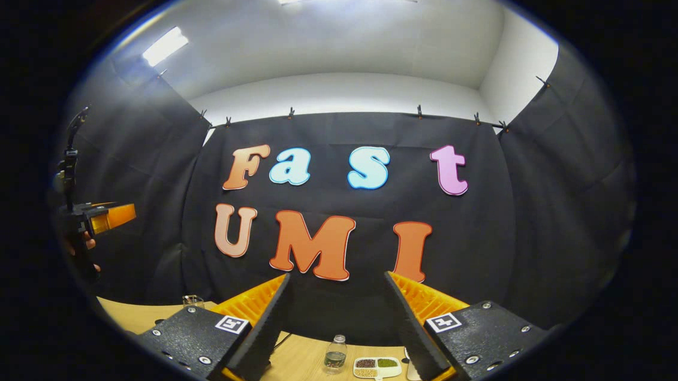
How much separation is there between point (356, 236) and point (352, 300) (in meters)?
0.300

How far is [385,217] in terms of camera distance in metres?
0.763

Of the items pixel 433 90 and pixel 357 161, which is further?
pixel 433 90

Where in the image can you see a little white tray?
(376, 367)

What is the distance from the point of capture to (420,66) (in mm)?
1497

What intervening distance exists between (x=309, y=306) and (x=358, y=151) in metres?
0.801

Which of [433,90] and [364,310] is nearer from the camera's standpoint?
[364,310]

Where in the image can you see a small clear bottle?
(334, 354)

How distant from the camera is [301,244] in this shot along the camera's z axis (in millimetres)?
783

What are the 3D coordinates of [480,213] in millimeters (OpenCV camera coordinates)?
(616, 97, 693)

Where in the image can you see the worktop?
(306, 379)

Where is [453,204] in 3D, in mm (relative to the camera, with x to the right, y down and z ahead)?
(481, 57, 730)

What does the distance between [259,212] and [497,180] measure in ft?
3.678

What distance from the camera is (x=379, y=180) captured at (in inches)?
32.04

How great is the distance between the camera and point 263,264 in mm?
788

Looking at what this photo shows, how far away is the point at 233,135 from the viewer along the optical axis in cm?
108.6

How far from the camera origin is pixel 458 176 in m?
0.764

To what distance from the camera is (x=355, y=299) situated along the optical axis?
26.22 inches

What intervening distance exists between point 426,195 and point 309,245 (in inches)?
21.09

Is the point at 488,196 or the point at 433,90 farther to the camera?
the point at 433,90
